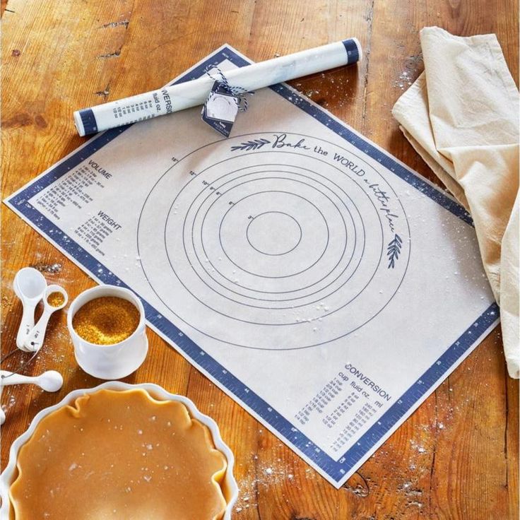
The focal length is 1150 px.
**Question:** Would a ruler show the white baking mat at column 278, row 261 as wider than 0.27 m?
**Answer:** Yes

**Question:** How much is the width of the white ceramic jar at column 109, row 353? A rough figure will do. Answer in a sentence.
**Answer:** The breadth of the white ceramic jar at column 109, row 353 is about 0.1 m.

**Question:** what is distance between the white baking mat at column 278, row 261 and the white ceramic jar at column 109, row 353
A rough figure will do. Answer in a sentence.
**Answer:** Measured in 3D, the distance from the white baking mat at column 278, row 261 to the white ceramic jar at column 109, row 353 is 0.3 m.

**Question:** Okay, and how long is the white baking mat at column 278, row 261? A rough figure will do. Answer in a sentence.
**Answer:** End to end, the white baking mat at column 278, row 261 spans about 0.6 m.

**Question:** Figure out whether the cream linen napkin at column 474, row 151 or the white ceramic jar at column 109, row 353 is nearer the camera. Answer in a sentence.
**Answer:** Between the cream linen napkin at column 474, row 151 and the white ceramic jar at column 109, row 353, the nearer to the camera turns out to be the white ceramic jar.

